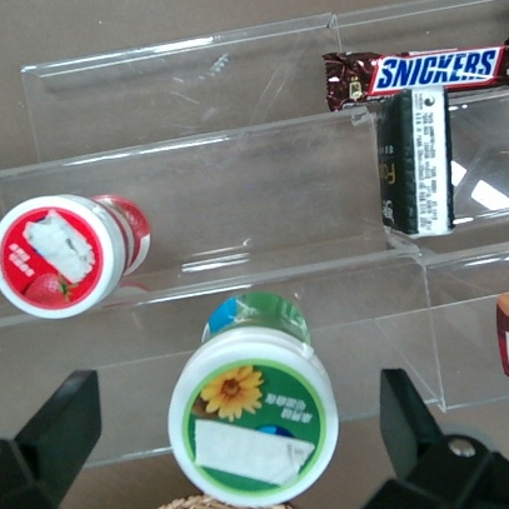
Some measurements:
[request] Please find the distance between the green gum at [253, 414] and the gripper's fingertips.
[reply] 12mm
